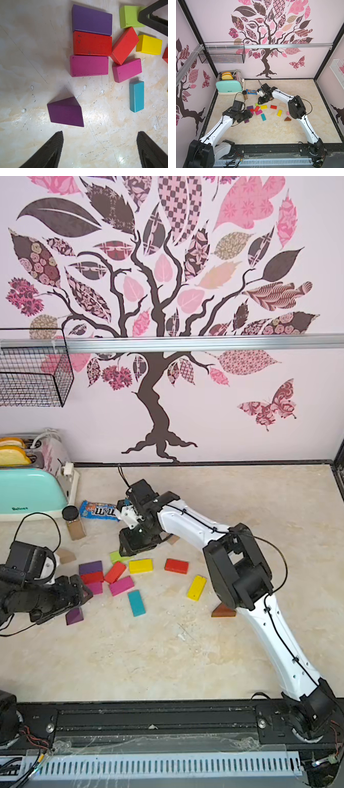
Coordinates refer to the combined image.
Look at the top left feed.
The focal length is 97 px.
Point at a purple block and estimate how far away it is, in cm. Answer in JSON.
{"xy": [92, 19], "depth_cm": 14.0}
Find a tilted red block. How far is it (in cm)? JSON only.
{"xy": [124, 44], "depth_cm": 17.0}
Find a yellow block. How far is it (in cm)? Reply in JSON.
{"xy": [149, 44], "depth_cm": 19.6}
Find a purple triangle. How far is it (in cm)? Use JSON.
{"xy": [65, 112], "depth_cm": 13.3}
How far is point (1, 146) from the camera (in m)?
0.127
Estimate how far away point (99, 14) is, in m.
0.144
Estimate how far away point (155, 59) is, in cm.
23.4
